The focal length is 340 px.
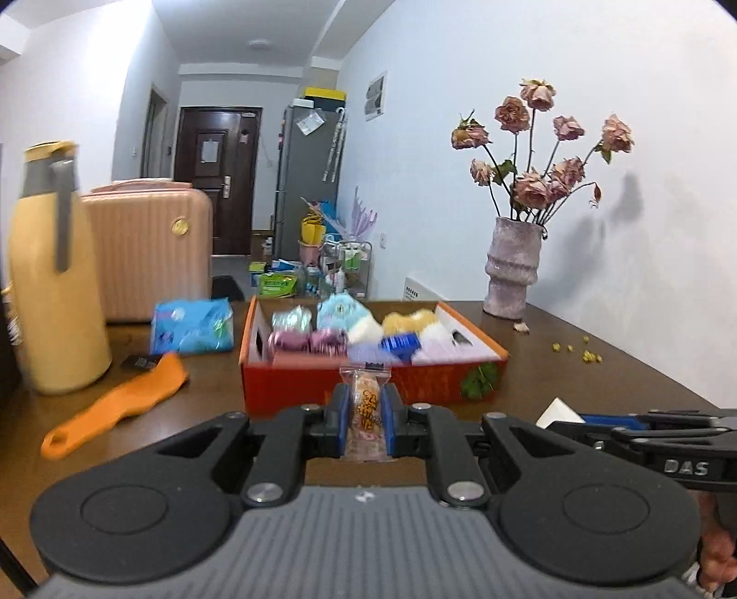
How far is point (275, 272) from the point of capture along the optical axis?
293.6 centimetres

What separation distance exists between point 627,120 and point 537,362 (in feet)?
2.16

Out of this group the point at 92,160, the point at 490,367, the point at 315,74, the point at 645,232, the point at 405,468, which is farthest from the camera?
the point at 315,74

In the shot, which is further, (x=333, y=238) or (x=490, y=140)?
(x=333, y=238)

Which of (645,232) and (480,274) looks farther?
(480,274)

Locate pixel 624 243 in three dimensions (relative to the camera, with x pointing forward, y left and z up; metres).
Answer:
(0.657, -0.624, 0.157)

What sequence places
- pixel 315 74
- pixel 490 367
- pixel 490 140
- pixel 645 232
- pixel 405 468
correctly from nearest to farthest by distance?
pixel 405 468, pixel 490 367, pixel 645 232, pixel 490 140, pixel 315 74

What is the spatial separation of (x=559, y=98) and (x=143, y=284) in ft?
3.79

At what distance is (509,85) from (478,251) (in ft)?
2.13

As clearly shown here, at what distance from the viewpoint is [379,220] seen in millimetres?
2158

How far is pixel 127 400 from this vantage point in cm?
32.9

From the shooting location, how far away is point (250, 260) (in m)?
4.27

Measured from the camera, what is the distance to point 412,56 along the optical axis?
161.7 centimetres

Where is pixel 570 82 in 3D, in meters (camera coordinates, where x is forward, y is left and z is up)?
(0.718, -0.595, 0.658)

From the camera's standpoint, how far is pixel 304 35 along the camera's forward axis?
2.71 meters

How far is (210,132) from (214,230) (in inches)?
54.04

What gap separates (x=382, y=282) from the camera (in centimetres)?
211.5

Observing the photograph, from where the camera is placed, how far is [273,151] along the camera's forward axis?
4223 millimetres

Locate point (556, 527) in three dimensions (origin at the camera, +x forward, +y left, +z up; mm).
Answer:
(44, -32, -38)

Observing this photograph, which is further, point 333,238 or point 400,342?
point 333,238

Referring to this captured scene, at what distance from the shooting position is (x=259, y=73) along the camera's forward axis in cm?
357.0

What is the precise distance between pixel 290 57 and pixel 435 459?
14.909ft

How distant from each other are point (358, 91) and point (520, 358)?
2756 mm
